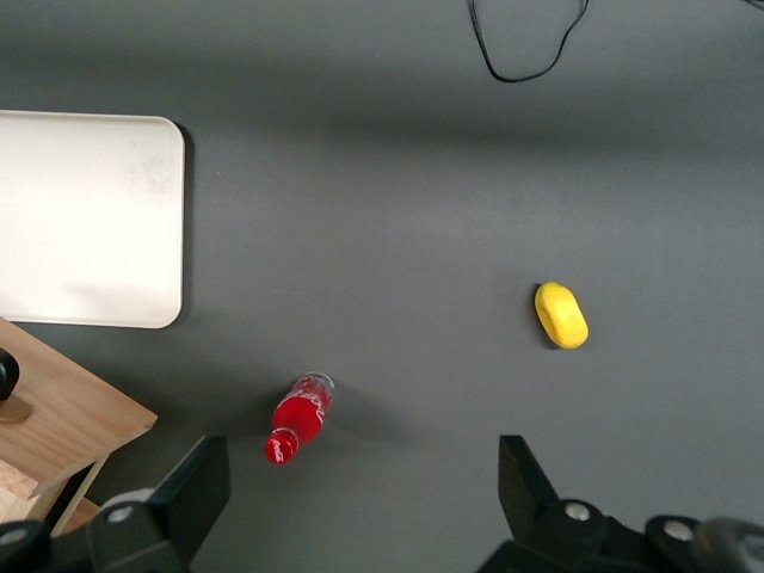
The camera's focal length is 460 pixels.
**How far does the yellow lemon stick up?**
It stands 5.3 centimetres high.

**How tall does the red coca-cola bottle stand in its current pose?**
It's 19.0 centimetres tall.

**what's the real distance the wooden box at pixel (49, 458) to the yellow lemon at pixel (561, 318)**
About 50.4 centimetres, straight-line.

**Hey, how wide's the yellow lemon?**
roughly 4.6 centimetres

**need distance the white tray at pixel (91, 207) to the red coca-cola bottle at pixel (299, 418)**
That's roughly 39.9 centimetres.

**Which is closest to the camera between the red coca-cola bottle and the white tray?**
The red coca-cola bottle is nearer.

